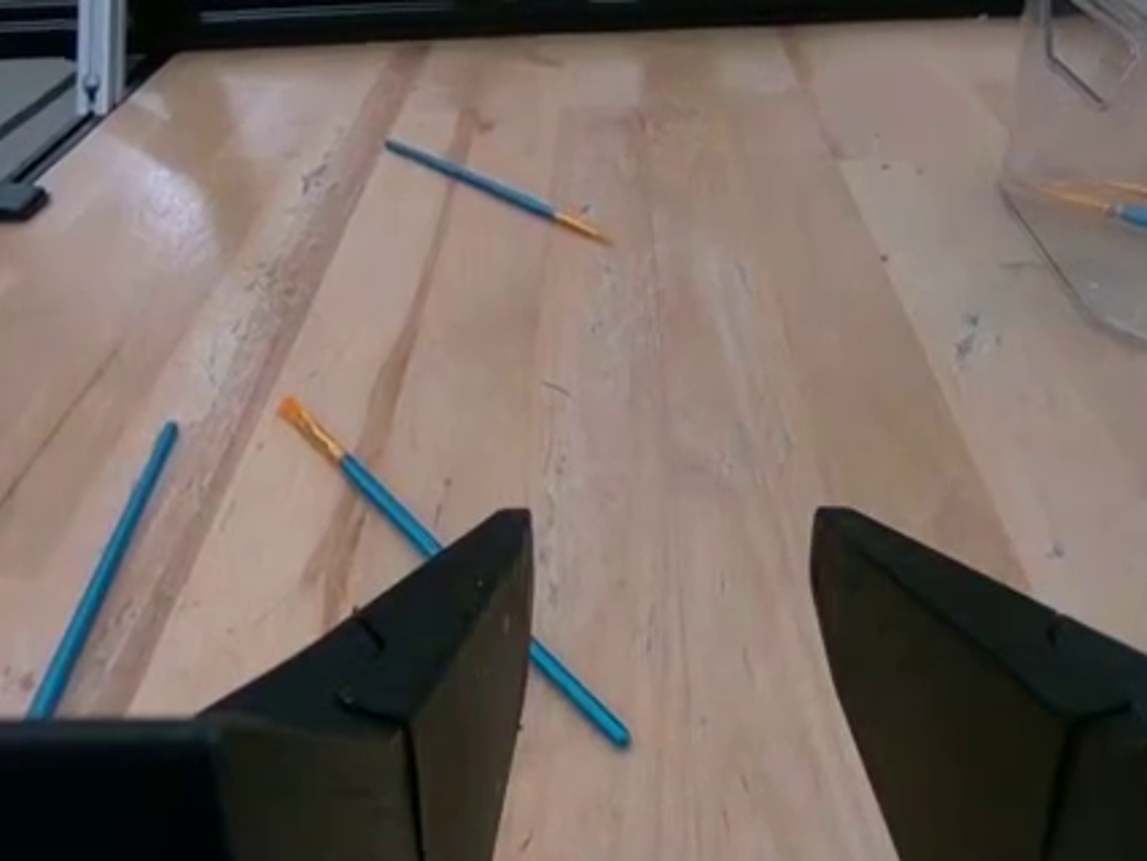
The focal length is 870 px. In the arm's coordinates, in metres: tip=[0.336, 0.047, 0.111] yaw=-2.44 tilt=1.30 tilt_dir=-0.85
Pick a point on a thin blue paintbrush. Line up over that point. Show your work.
Thin blue paintbrush: pixel (297, 415)
Where the gripper would land: below the image
Error right in the image ≈ -0.119 m
Error up in the image ≈ 0.161 m
Image right, in the arm's axes = (cos(yaw), sin(yaw)) = (cos(-2.44), sin(-2.44)) = (-0.764, -0.645)
Image up, in the arm's axes = (-sin(yaw), cos(yaw)) = (0.645, -0.764)
Move = error right × image right + error up × image up = -0.119 × (-0.764, -0.645) + 0.161 × (0.645, -0.764) = (0.195, -0.046) m
Goal = tip + move = (0.336, 0.047) + (0.195, -0.046) = (0.531, 0.001) m
Distance to move = √(0.195² + (-0.046)²) = 0.200 m
Lined up before moving (within 0.02 m)? 0.200 ≥ 0.02, so no
